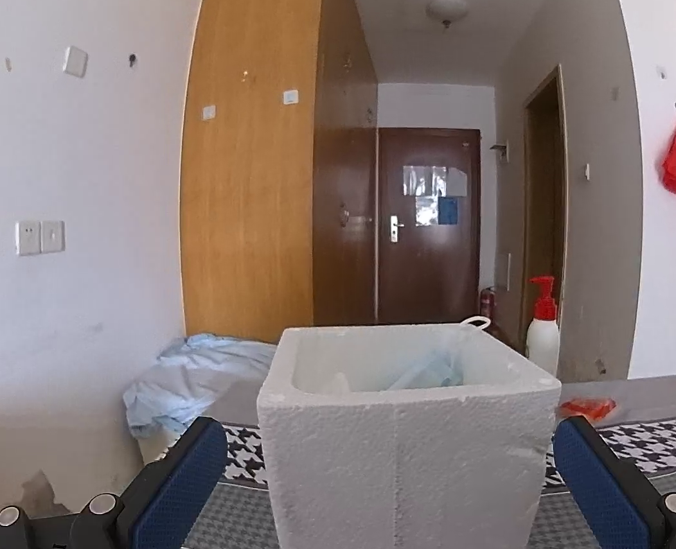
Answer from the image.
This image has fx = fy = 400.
The range from the camera to the spot at pixel column 293, row 278 is 5.0 feet.
The range from the camera to the white foam box @ column 406, row 467 is 0.6 feet.
The range from the camera to the spot at pixel column 78, row 482 is 2.9 feet.
The range from the camera to the crumpled light blue cloth @ column 187, row 377 is 4.2 feet.
The range from the camera to the spot at pixel column 520, row 9 is 6.6 feet.
The range from the camera to the spot at pixel column 88, row 225 is 3.5 feet.
